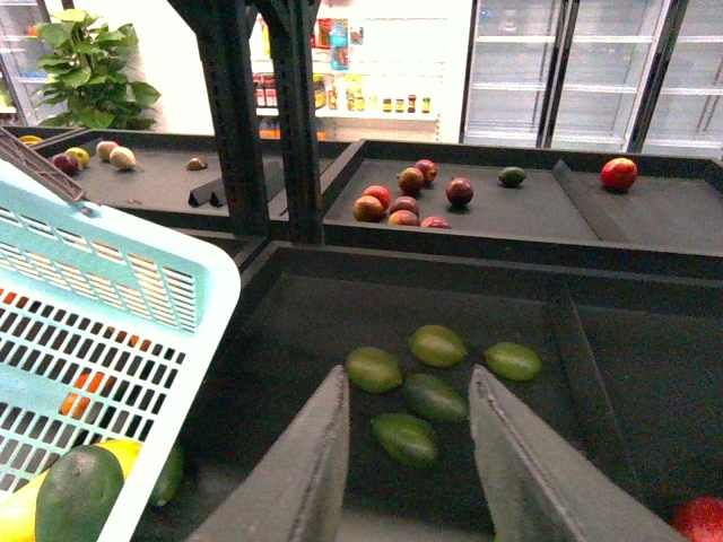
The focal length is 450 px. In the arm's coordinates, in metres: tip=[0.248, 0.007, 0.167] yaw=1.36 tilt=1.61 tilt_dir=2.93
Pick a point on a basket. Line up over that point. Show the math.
Basket: pixel (116, 302)
Spot straight below the gripper: below the image
Gap right in the image ≈ -0.258 m
Gap up in the image ≈ 0.301 m
Image right, in the arm's axes = (cos(yaw), sin(yaw)) = (cos(1.36), sin(1.36)) = (0.209, 0.978)
Image up, in the arm's axes = (-sin(yaw), cos(yaw)) = (-0.978, 0.209)
Move = gap right × image right + gap up × image up = -0.258 × (0.209, 0.978) + 0.301 × (-0.978, 0.209) = (-0.348, -0.189) m
New position = tip + move = (0.248, 0.007) + (-0.348, -0.189) = (-0.100, -0.182) m
Distance to move = √((-0.348)² + (-0.189)²) = 0.396 m
Lined up before the move (within 0.02 m)? 0.396 ≥ 0.02, so no
